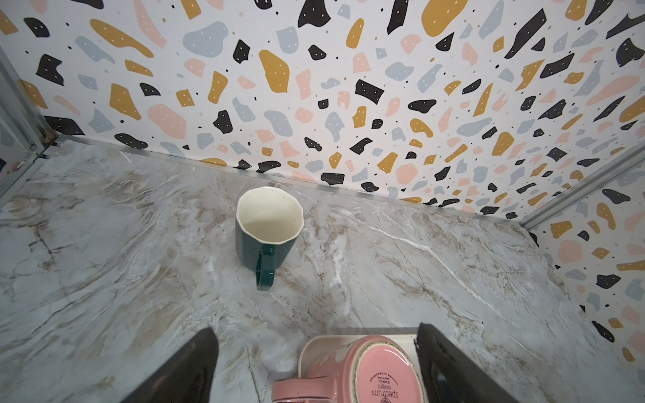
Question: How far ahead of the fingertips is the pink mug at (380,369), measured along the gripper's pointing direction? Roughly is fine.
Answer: 7 cm

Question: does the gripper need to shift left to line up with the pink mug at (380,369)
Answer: no

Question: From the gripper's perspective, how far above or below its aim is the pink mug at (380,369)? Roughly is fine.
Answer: down 13 cm

